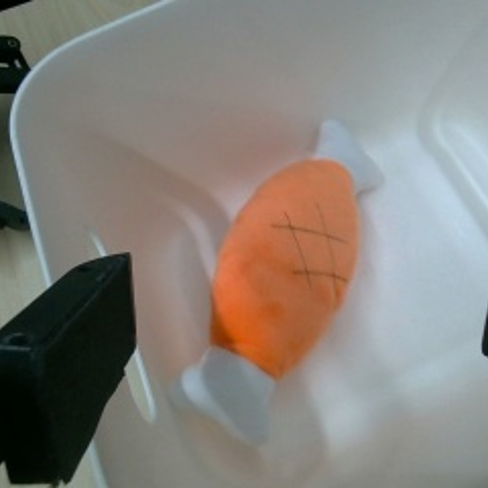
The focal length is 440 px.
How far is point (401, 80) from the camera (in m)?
0.274
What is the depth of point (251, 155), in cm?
27.4
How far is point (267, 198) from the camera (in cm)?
23.1
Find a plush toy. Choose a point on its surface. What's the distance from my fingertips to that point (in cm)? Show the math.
Where the fingertips would meet: pixel (300, 269), depth: about 11.2 cm
Plush toy: pixel (285, 265), depth: about 21.4 cm
Forward = object depth - fingertip depth = 21.4 - 11.2 = 10.2 cm
Right of the fingertips: about 0.1 cm
Down from the fingertips: about 0.4 cm
Distance = sqrt(forward^2 + right^2 + down^2) = sqrt(10.2^2 + 0.1^2 + 0.4^2) = 10.2 cm
